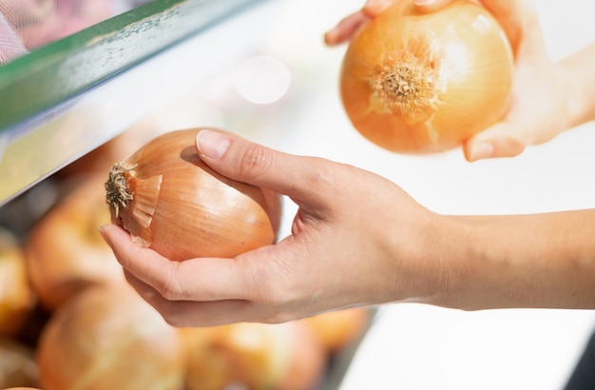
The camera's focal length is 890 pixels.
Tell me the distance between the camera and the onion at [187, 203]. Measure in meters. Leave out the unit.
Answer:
0.431
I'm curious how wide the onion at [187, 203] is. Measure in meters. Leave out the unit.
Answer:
0.065
